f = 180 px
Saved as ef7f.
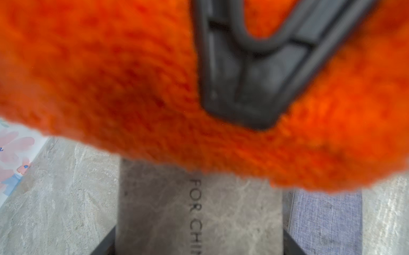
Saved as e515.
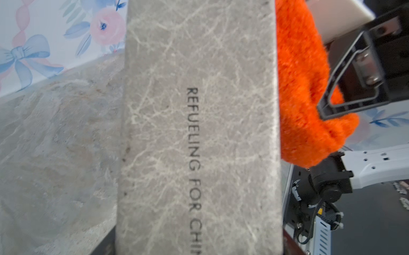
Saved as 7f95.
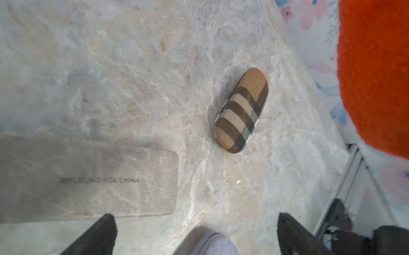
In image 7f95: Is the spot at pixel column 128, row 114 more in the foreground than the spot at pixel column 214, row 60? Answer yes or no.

Yes.

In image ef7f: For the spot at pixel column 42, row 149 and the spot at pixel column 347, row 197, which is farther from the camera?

spot at pixel column 42, row 149

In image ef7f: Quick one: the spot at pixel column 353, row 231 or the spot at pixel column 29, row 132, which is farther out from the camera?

spot at pixel column 29, row 132

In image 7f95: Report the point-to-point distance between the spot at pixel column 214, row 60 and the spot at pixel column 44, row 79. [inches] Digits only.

9

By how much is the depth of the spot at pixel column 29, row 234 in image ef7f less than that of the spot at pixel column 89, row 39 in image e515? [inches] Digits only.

8

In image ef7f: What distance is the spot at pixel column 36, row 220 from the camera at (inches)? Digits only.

14

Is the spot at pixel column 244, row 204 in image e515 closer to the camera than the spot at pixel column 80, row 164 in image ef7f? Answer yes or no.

Yes.

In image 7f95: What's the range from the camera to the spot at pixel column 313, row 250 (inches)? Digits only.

3

